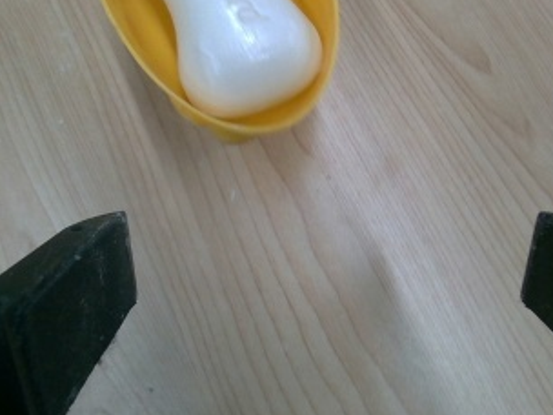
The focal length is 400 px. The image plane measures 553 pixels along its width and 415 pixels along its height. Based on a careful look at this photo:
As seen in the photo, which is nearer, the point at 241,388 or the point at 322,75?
the point at 322,75

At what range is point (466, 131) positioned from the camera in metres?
0.176

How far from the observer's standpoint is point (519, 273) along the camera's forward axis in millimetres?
165

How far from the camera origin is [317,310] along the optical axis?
6.60 inches

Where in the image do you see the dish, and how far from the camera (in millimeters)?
[137,30], 147 millimeters

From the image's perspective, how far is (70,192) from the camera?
7.18 inches

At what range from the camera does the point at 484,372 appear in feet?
0.524

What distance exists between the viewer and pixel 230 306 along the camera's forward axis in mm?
170

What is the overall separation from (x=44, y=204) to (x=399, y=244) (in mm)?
159

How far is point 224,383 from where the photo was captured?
165 mm

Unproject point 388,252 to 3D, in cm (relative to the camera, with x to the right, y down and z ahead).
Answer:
(4.9, 1.9, 17.0)

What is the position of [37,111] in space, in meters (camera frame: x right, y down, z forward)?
(-0.112, -0.045, 0.189)

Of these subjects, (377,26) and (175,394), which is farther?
(377,26)

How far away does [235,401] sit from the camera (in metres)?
0.164

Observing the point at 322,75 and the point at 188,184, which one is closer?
the point at 322,75

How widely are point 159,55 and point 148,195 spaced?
63mm

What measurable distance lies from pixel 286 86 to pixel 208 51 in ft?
0.091

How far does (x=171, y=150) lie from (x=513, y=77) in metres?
0.163
